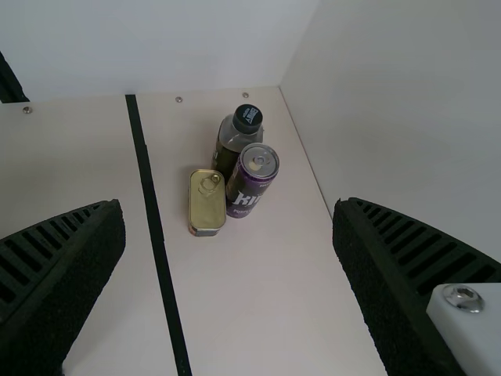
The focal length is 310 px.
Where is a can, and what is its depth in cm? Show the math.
Location: (256, 168)
Opposite edges: (232, 173), (265, 189)
Span in pixels = √((265 − 232)² + (189 − 173)²) = 37 px
Actual span ≈ 5.1 cm
Distance from the camera = focal length × actual span ÷ span in pixels = 310 × 5.1 ÷ 37 = 42.7 cm
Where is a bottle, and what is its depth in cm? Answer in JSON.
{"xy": [240, 129], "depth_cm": 42.4}
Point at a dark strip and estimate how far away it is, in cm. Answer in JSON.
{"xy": [142, 150], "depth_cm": 53.9}
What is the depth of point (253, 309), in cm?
47.2
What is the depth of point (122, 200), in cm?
49.4
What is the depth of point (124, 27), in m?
0.455
